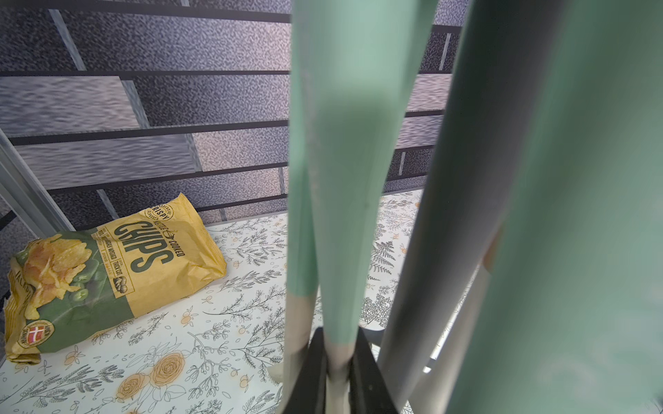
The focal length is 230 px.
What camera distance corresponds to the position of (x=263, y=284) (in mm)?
420

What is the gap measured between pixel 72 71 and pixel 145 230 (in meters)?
0.256

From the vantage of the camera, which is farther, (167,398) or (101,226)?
(101,226)

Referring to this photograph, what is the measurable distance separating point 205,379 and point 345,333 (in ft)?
1.113

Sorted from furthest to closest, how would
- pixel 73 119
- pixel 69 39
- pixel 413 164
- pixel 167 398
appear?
pixel 413 164 > pixel 73 119 > pixel 69 39 > pixel 167 398

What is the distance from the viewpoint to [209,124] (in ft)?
1.535

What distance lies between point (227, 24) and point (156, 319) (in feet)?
1.536

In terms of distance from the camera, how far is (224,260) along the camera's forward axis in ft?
1.381

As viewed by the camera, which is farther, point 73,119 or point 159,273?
point 73,119

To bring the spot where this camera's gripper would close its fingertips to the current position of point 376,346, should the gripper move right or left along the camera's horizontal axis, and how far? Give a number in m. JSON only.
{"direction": "right", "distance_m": 0.061}

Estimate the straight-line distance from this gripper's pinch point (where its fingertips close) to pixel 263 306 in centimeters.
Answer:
33.1

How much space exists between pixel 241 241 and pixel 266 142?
0.211 metres

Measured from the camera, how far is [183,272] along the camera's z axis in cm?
37.9

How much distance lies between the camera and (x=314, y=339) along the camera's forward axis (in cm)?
8.5

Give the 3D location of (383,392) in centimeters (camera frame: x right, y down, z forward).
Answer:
(1.3, 4.8, 6.4)

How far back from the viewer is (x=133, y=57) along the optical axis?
0.380m

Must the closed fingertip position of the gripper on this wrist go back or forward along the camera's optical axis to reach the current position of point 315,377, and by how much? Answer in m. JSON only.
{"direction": "back", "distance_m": 0.026}

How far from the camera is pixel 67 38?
1.136ft

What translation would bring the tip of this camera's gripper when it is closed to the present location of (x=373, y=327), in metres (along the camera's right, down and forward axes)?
(0.059, 0.128, 0.269)

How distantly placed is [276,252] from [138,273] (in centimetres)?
21.9

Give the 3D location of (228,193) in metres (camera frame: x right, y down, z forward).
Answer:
(-0.255, -0.027, 0.554)

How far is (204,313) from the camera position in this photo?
37.3cm

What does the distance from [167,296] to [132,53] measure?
372 millimetres

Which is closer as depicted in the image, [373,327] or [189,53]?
[373,327]

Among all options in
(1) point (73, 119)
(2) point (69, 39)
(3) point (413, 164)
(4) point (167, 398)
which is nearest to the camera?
(4) point (167, 398)

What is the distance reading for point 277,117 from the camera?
0.505 meters

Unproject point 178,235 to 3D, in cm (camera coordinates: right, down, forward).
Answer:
(-28.4, 5.0, 42.0)
